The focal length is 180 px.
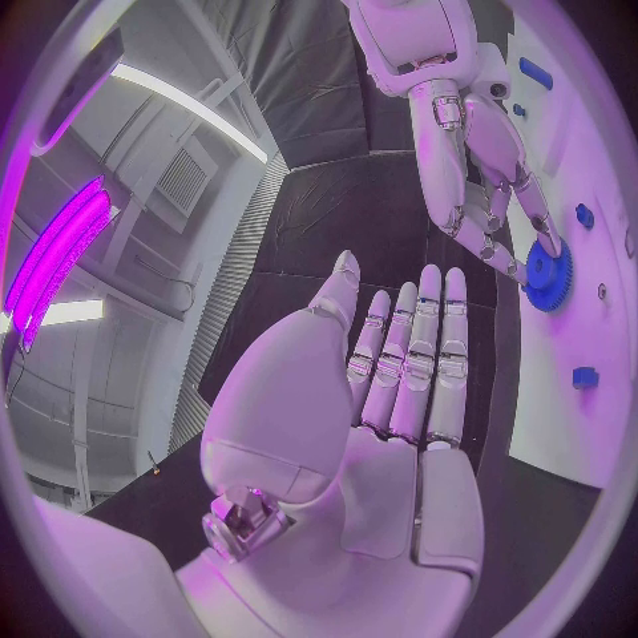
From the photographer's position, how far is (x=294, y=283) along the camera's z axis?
885 millimetres

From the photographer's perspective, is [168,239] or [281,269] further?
[168,239]

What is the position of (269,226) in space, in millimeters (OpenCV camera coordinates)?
(-358, -511, 1138)

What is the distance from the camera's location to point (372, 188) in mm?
866

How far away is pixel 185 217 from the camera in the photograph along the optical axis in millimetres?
1380

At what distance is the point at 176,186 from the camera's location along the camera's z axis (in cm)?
118.5

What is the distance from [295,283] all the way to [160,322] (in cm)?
142.9

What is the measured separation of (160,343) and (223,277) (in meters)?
0.853

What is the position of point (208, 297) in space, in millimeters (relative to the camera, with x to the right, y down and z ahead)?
(-901, -148, 1262)

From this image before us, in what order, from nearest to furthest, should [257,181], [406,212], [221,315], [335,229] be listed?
1. [406,212]
2. [335,229]
3. [221,315]
4. [257,181]

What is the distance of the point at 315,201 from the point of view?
101.6cm

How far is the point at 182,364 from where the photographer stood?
117.3cm

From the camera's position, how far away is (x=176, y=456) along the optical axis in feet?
1.796

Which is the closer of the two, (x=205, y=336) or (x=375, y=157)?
(x=375, y=157)

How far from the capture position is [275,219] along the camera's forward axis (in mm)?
1130

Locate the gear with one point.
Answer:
[546, 273]

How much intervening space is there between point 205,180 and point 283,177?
907mm

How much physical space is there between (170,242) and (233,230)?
2.261 feet
